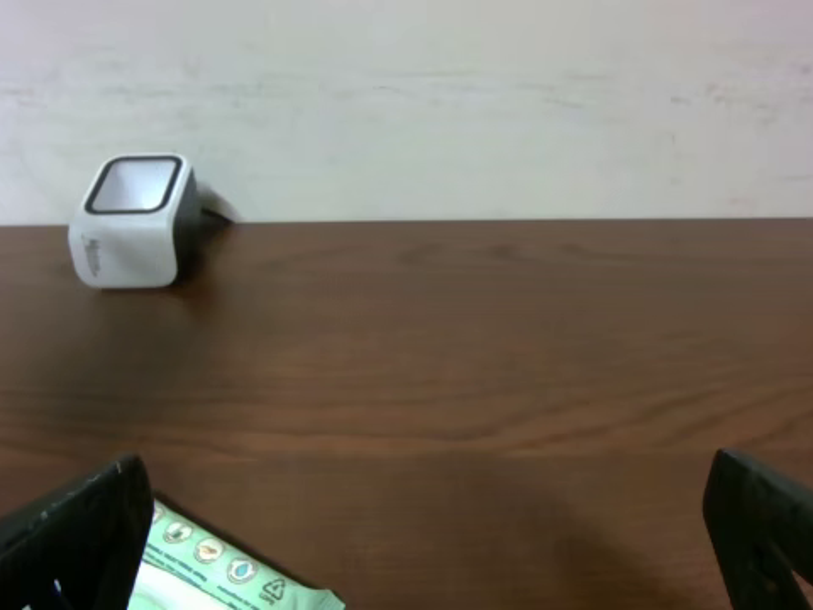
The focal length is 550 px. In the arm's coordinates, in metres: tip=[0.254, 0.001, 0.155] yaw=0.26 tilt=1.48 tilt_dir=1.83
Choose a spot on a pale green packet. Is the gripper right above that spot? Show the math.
Pale green packet: pixel (187, 551)
Where the gripper would land: below the image
Offset right in the image ≈ -0.111 m
Offset up in the image ≈ 0.095 m
Image right, in the arm's axes = (cos(yaw), sin(yaw)) = (cos(0.26), sin(0.26)) = (0.966, 0.257)
Image up, in the arm's axes = (-sin(yaw), cos(yaw)) = (-0.257, 0.966)
Move = offset right × image right + offset up × image up = -0.111 × (0.966, 0.257) + 0.095 × (-0.257, 0.966) = (-0.132, 0.063) m
Goal = tip + move = (0.254, 0.001) + (-0.132, 0.063) = (0.122, 0.064) m
Length of the move = √((-0.132)² + 0.063²) = 0.146 m
Lined up (within 0.02 m)? 0.146 ≥ 0.02, so no
